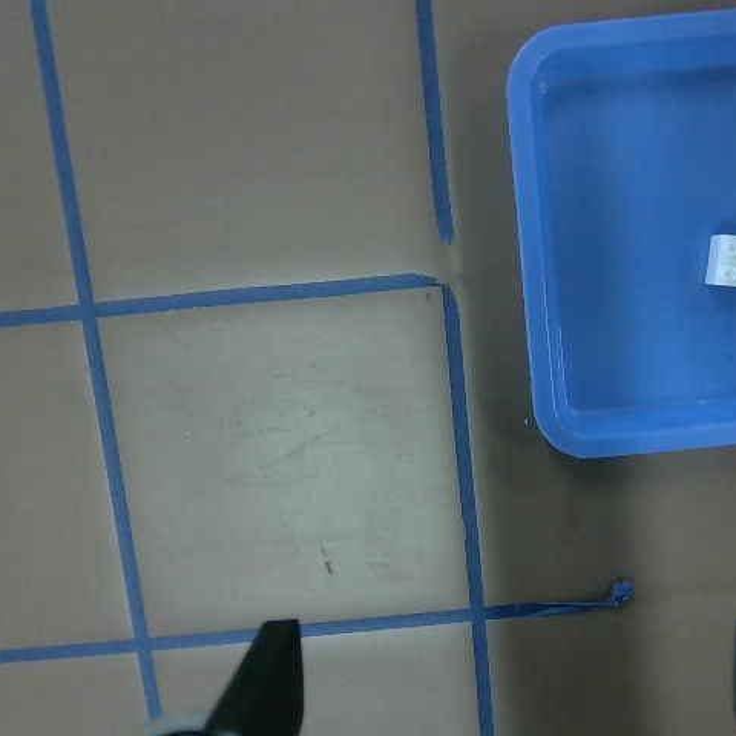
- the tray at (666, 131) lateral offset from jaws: 11.7 centimetres right
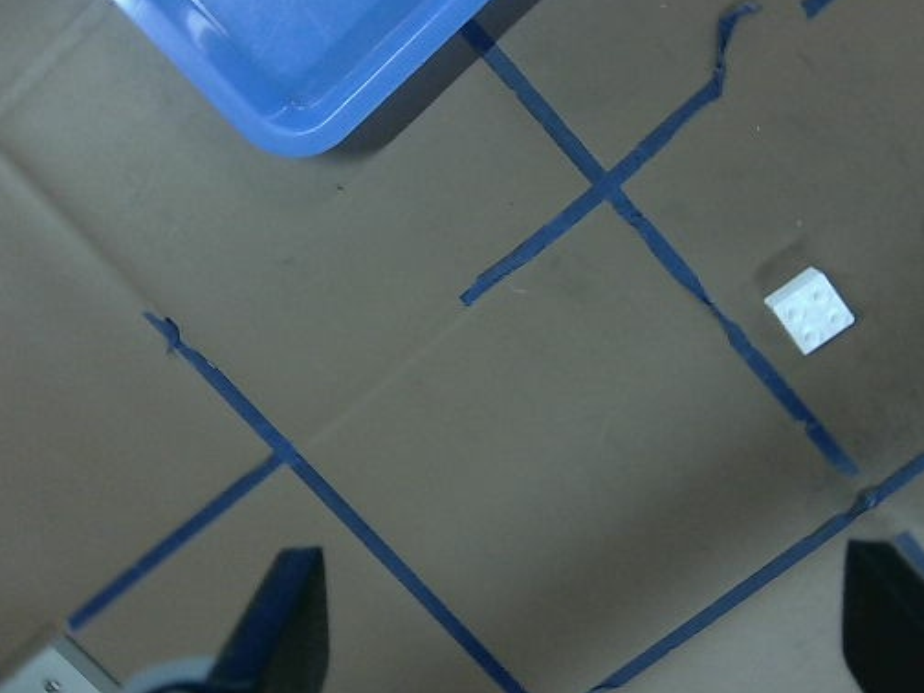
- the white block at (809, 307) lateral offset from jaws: 14.1 centimetres right
